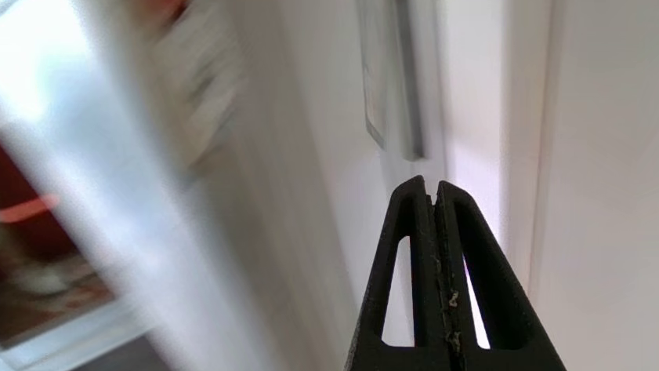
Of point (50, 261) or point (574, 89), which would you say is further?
point (50, 261)

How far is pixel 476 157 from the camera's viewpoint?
2.408 feet

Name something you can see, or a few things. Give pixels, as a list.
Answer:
- door (119, 185)

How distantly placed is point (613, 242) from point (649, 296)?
3.02 inches

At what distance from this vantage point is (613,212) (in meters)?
0.559

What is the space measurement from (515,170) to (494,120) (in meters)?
0.077

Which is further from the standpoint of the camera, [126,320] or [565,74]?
[126,320]

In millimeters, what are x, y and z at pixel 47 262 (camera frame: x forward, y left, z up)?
(716, 370, -103)

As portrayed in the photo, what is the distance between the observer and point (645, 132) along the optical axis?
1.554 ft

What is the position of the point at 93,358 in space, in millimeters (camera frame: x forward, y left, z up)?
(723, 318, -236)

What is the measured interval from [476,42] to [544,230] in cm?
28.3

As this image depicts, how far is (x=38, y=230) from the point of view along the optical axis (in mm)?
698

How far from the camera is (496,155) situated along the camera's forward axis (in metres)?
0.684

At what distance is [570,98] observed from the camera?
21.50 inches

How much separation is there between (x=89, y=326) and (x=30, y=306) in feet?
0.290

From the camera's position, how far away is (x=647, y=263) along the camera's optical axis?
21.36 inches

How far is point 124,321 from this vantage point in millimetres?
715

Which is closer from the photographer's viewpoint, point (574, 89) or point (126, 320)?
point (574, 89)
